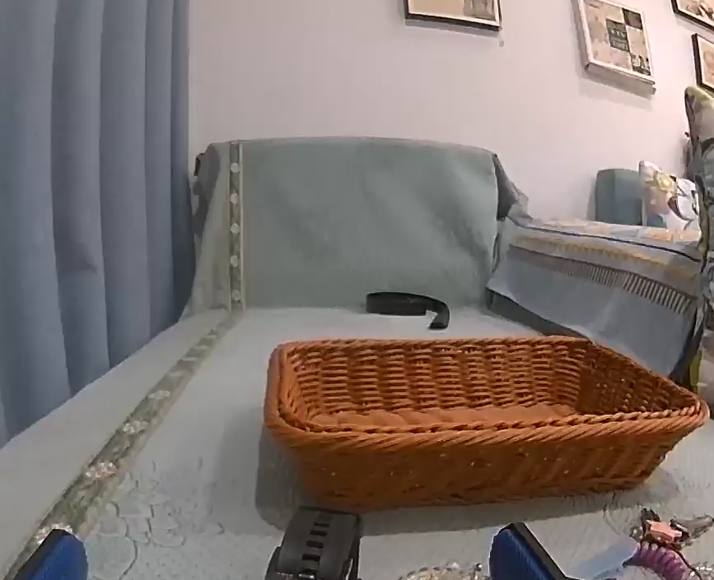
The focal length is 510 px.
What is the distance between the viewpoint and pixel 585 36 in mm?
1443

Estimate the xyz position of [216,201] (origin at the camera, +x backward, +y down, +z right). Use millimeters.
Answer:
(-1258, -237, -353)

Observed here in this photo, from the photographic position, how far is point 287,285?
4.039 ft

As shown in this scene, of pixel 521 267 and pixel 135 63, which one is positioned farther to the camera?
pixel 521 267

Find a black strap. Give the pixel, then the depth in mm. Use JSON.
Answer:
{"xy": [410, 305], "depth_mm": 1143}

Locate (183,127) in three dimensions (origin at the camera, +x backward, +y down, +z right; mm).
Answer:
(-1334, -481, -471)

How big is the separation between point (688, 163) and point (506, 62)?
2.522 feet

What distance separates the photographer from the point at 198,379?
531 millimetres

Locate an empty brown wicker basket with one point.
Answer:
[480, 416]

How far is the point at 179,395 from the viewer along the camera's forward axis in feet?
1.574

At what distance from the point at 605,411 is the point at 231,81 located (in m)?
1.360

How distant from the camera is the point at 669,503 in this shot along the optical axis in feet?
0.889

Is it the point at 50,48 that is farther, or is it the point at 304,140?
the point at 304,140

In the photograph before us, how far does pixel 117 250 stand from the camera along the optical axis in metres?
0.836

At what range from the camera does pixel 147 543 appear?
0.228m

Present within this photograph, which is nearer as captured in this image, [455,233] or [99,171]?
[99,171]

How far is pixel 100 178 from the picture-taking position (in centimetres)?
79.7

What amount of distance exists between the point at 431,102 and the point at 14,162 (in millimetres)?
1191

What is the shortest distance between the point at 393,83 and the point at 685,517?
140.4 centimetres
